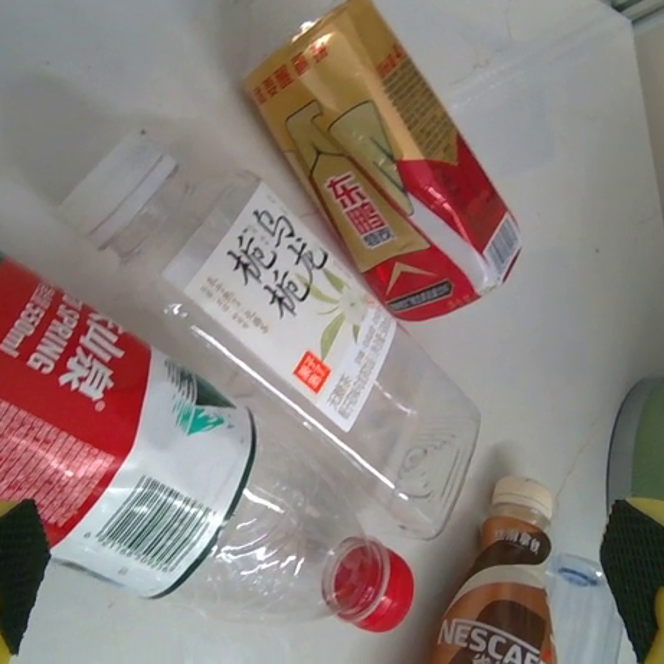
### how far sideways is the red cap near column 391, row 586 from the tool tip
Answer in mm. Use a full sentence.
The left/right displacement of the red cap near column 391, row 586 relative to the tool tip is 29 millimetres right.

### How far ahead of your fingertips is the red cap near column 391, row 586, counting only the way the gripper faces, in mm? Use a full sentence.
The gripper's remaining advance to be level with the red cap near column 391, row 586 is 80 millimetres.

